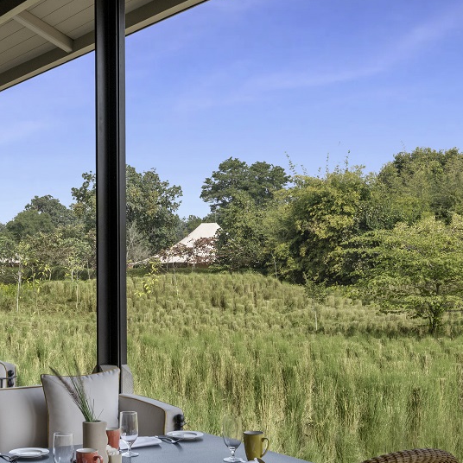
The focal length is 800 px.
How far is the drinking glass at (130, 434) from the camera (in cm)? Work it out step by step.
Opposite edges: (129, 411), (129, 457)
Real size ≈ 18.5 cm
Size in the image = 457 - 411 = 46 px
Distance from the camera = focal length × real size / size in the image = 800 × 18.5 / 46 = 321.7 cm
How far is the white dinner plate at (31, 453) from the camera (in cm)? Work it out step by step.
Opposite edges: (8, 452), (49, 452)
Real size ≈ 16.5 cm
Size in the image = 49 - 8 = 41 px
Distance from the camera = focal length × real size / size in the image = 800 × 16.5 / 41 = 322.0 cm
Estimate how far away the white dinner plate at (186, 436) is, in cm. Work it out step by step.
Opposite edges: (164, 435), (203, 436)
Real size ≈ 16.9 cm
Size in the image = √((203 - 164)² + (436 - 435)²) = 39 px
Distance from the camera = focal length × real size / size in the image = 800 × 16.9 / 39 = 346.7 cm
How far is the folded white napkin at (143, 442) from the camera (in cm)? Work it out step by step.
Opposite edges: (119, 445), (162, 441)
Real size ≈ 18.4 cm
Size in the image = √((162 - 119)² + (445 - 441)²) = 43 px
Distance from the camera = focal length × real size / size in the image = 800 × 18.4 / 43 = 342.3 cm
